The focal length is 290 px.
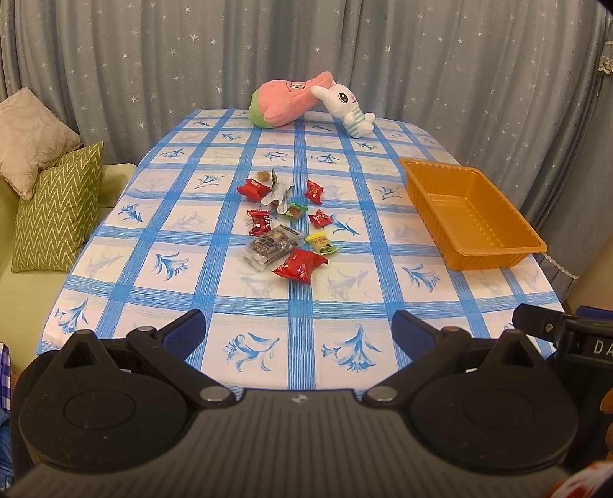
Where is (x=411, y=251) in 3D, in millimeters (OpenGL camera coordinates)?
(170, -14, -413)

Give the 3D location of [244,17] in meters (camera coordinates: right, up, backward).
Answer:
(-0.173, 0.714, -0.691)

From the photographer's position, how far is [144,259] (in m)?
0.359

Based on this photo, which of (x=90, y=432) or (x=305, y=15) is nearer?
(x=90, y=432)

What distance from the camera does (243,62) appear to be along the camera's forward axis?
801mm

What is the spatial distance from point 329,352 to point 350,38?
2.949 feet

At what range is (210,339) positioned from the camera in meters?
0.286

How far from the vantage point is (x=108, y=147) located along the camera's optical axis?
0.979 m

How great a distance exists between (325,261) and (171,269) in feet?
0.671

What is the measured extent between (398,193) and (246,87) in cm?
65.9

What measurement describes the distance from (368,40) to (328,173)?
576 millimetres

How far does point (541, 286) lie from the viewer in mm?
363

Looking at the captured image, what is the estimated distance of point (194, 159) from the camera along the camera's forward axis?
1.889 feet

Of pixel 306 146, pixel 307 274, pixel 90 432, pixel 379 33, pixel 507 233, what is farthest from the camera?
pixel 379 33

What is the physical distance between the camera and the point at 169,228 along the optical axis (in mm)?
411

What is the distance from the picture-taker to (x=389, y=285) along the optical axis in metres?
0.361

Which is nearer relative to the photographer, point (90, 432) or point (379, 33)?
point (90, 432)
